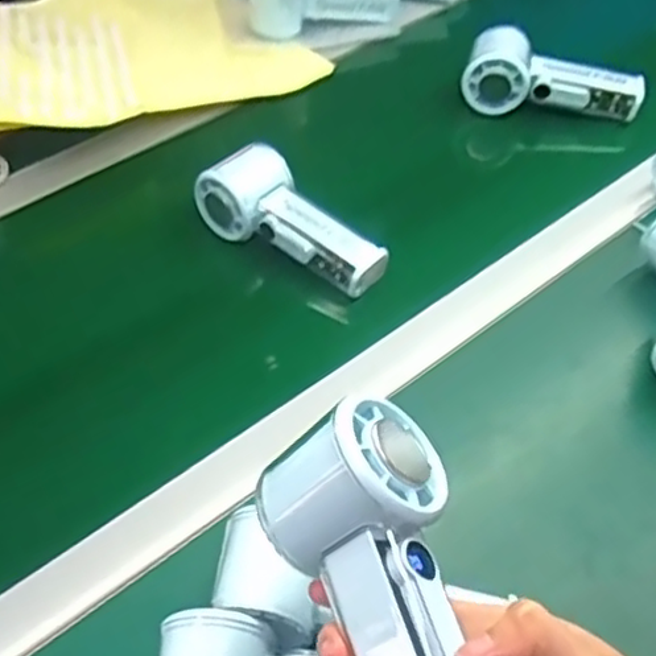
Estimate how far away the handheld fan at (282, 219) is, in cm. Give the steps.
Endpoints: (214, 165), (360, 296)
Physical size ~ 14.9 cm
Size in the image = sqrt((360 - 214)**2 + (296 - 165)**2) = 196 px
Focal length ~ 800 px
Depth = focal length * physical size / size in the image = 800 * 14.9 / 196 = 60.8 cm
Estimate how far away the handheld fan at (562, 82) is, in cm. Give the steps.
Endpoints: (468, 56), (632, 120)
Physical size ~ 15.7 cm
Size in the image = sqrt((632 - 468)**2 + (120 - 56)**2) = 176 px
Depth = focal length * physical size / size in the image = 800 * 15.7 / 176 = 71.4 cm
